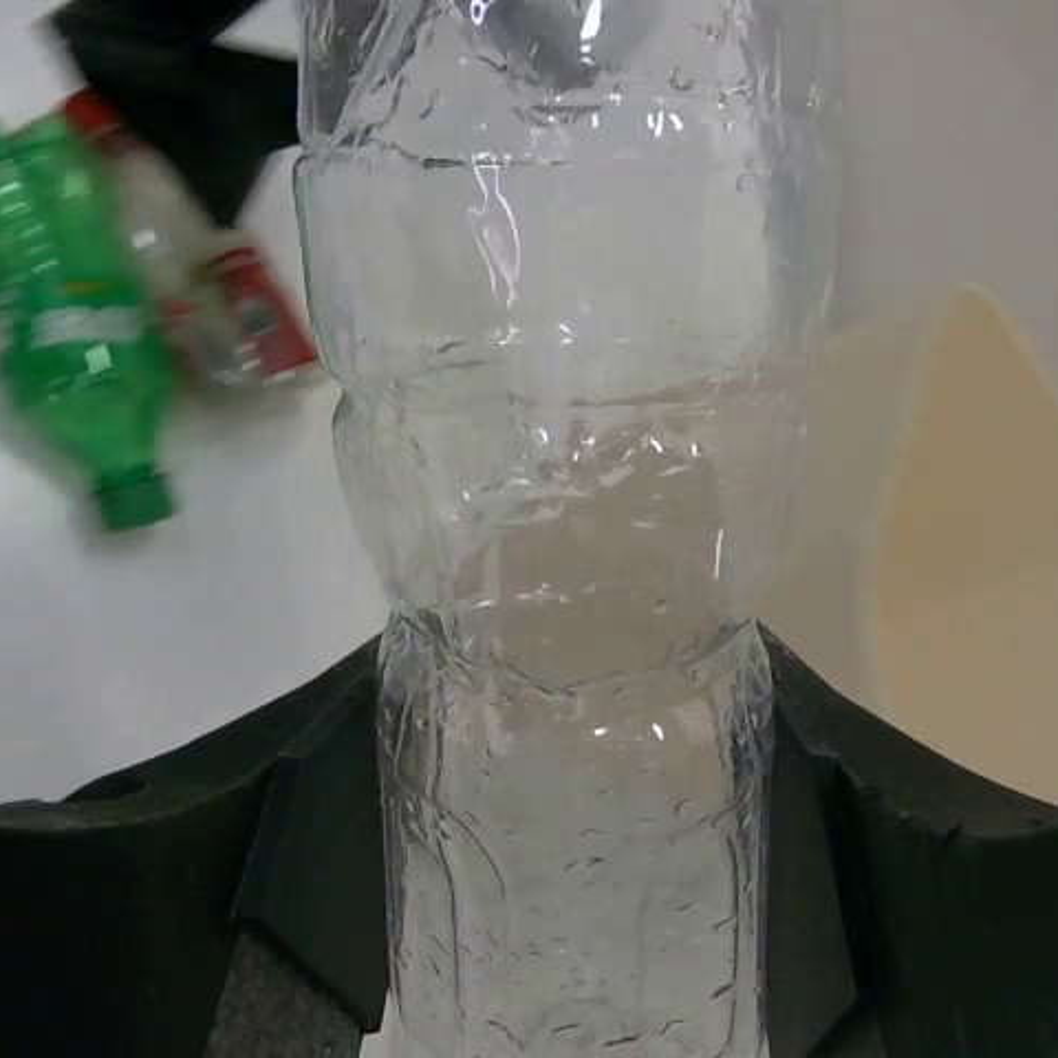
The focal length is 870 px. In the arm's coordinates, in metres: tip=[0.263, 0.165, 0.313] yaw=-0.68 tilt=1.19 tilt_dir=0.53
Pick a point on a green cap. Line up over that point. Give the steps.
Green cap: at (137, 501)
Going straight down, the gripper lands at: (146, 660)
Error right in the picture ≈ -0.017 m
Error up in the picture ≈ 0.064 m
Picture right, in the arm's axes = (cos(yaw), sin(yaw)) = (cos(-0.68), sin(-0.68)) = (0.778, -0.629)
Picture up, in the arm's axes = (-sin(yaw), cos(yaw)) = (0.629, 0.778)
Move = error right × picture right + error up × picture up = -0.017 × (0.778, -0.629) + 0.064 × (0.629, 0.778) = (0.027, 0.060) m
Goal = tip + move = (0.263, 0.165) + (0.027, 0.060) = (0.290, 0.225) m
Distance to move = √(0.027² + 0.060²) = 0.066 m
Lined up to begin with (within 0.02 m)? 0.066 ≥ 0.02, so no
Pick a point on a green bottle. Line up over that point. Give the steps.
Green bottle: at (78, 353)
Going straight down, the gripper lands at: (146, 660)
Error right in the picture ≈ -0.047 m
Error up in the picture ≈ 0.112 m
Picture right, in the arm's axes = (cos(yaw), sin(yaw)) = (cos(-0.68), sin(-0.68)) = (0.778, -0.629)
Picture up, in the arm's axes = (-sin(yaw), cos(yaw)) = (0.629, 0.778)
Move = error right × picture right + error up × picture up = -0.047 × (0.778, -0.629) + 0.112 × (0.629, 0.778) = (0.034, 0.117) m
Goal = tip + move = (0.263, 0.165) + (0.034, 0.117) = (0.297, 0.282) m
Distance to move = √(0.034² + 0.117²) = 0.122 m
Lined up to begin with (within 0.02 m)? 0.122 ≥ 0.02, so no
